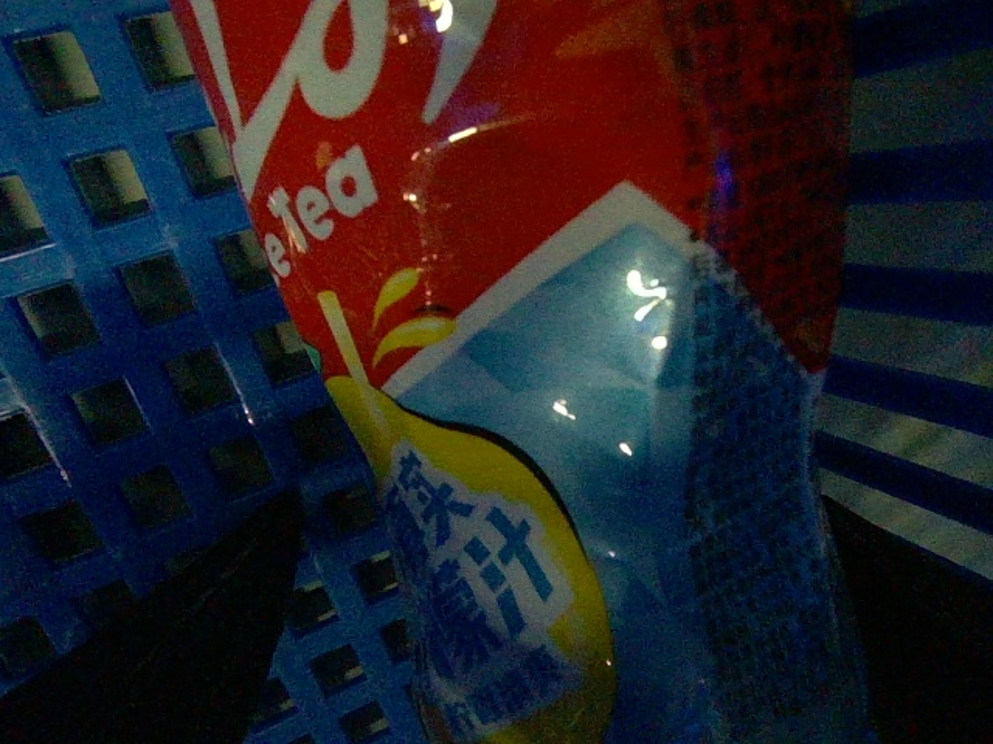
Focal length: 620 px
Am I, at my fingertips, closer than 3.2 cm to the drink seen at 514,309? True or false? False.
